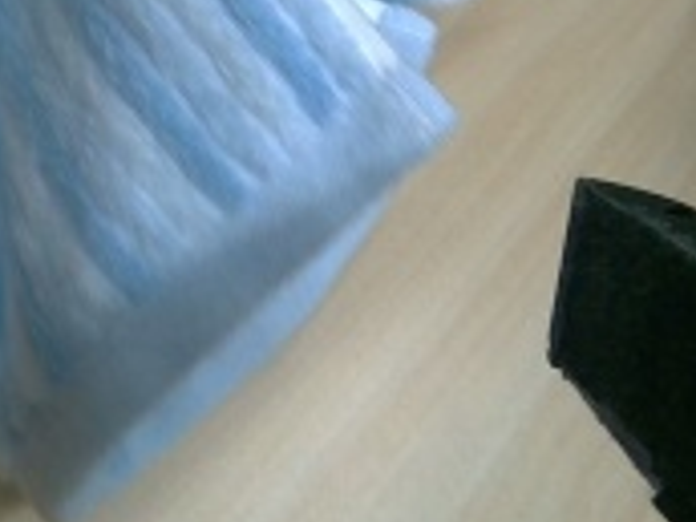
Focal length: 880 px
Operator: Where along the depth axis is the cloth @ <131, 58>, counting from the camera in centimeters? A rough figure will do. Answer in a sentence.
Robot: The camera is 13cm from the cloth @ <131, 58>.
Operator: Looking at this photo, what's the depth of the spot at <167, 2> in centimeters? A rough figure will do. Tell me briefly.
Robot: About 12cm from the camera.
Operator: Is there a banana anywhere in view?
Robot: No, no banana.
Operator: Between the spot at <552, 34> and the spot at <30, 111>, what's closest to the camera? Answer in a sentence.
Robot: The spot at <30, 111> is closest.
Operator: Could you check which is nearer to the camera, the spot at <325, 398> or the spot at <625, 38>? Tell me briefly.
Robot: The spot at <325, 398>, I think.
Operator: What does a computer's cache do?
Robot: It keeps recently or often used data close at hand so it can be accessed faster.
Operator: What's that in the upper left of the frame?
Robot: It's a piece of soft blue and white striped fabric, maybe a folded cloth.
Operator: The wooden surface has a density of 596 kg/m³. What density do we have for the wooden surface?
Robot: 596 kg/m³
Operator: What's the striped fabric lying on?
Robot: A light wood-look surface.
